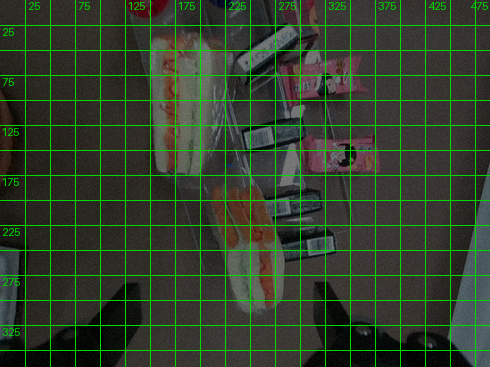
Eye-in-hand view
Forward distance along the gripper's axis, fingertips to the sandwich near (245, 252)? 7.8 cm
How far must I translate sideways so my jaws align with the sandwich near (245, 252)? right 0.7 cm
